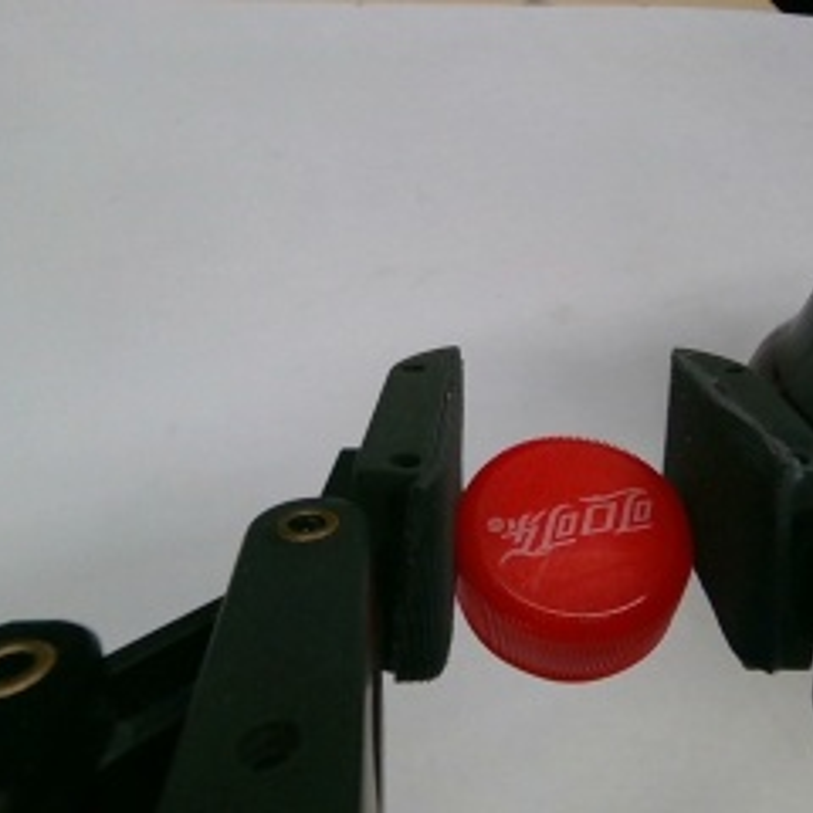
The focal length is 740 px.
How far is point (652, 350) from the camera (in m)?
0.320
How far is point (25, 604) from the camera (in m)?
0.195
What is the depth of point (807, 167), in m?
0.445
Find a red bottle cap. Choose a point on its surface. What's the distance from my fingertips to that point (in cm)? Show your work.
Where the fingertips would meet: pixel (582, 448), depth ≈ 11.2 cm
Red bottle cap: pixel (574, 550), depth ≈ 9.1 cm
Forward = object depth − fingertip depth = 9.1 − 11.2 = -2.1 cm
Right of the fingertips ≈ -0.3 cm
Down from the fingertips ≈ 1.1 cm
Straight-line distance = √(forward² + right² + down²) = √((-2.1)² + (-0.3)² + 1.1²) = 2.4 cm
